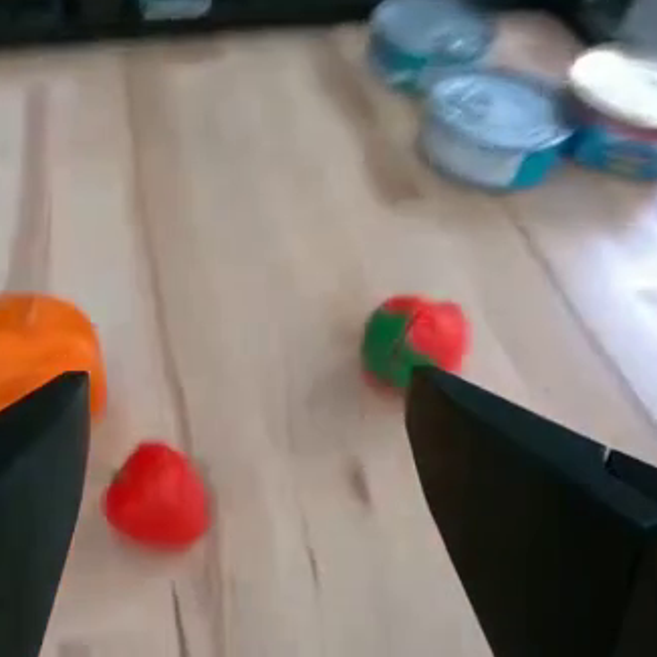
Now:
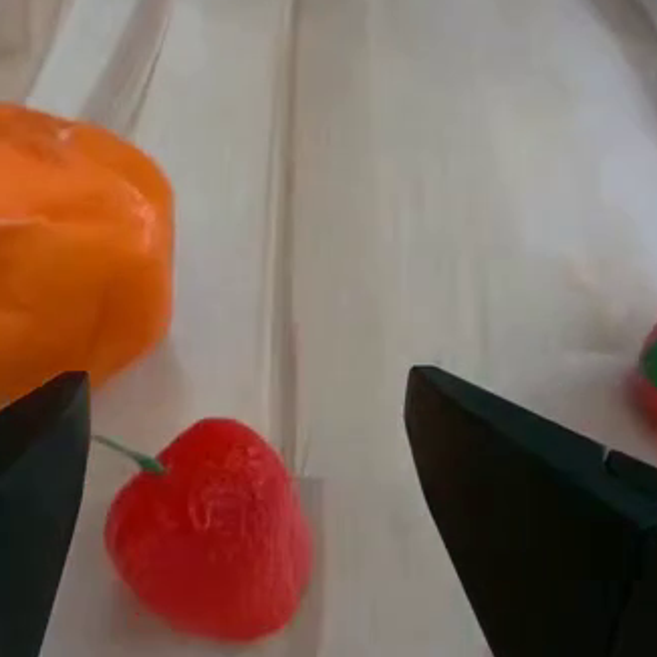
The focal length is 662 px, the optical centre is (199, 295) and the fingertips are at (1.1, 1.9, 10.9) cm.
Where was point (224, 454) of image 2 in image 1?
[155, 459]
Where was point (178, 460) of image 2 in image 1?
[131, 469]
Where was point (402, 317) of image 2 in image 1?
[237, 353]
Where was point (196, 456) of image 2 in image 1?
[140, 465]
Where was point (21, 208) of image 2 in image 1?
[24, 365]
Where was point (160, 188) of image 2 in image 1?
[87, 327]
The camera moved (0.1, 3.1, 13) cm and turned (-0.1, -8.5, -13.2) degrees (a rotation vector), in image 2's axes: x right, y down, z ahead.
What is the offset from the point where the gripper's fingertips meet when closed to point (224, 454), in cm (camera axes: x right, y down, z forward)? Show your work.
Same point in image 1: (155, 459)
Lens distortion: small
With the camera's turn undone = (155, 459) rotated by (0.1, 8.5, 13.2) degrees = (216, 454)
Parallax in x = 216 - 224 = -8 px, too small to triangulate
Depth ≈ 12.7 cm
Right of the camera = (x - centre x) × depth / focal length = (224 - 199) × 12.7 / 662 = 0.5 cm
Down from the camera = (y - centre y) × depth / focal length = (454 - 295) × 12.7 / 662 = 3.1 cm
Offset = (right, down, depth) - fingertips = (0.5, 3.1, 12.7) - (1.1, 1.9, 10.9) = (-0.6, 1.2, 1.8) cm
Between the fingers? maybe
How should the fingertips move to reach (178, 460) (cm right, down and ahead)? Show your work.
Same point in image 1: (131, 469)
Lens distortion: small
With the camera's turn undone = (131, 469) rotated by (0.1, 8.5, 13.2) degrees = (191, 458)
Parallax in x = 191 - 178 = 13 px
Pixels from centre = 191 - 199 = -8 px
Depth = (focal length × move right - pixels from centre × move ahead) / parallax = (662 × 0.1 - (-8) × 13) / 13 = (66.2 - (-104)) / 13 = 170.2 / 13 = 13.1 cm
Right of the camera = (x - centre x) × depth / focal length = (178 - 199) × 13.1 / 662 = -0.4 cm
Down from the camera = (y - centre y) × depth / focal length = (460 - 295) × 13.1 / 662 = 3.3 cm
Offset = (right, down, depth) - fingertips = (-0.4, 3.3, 13.1) - (1.1, 1.9, 10.9) = (-1.5, 1.4, 2.2) cm
Between the fingers? no
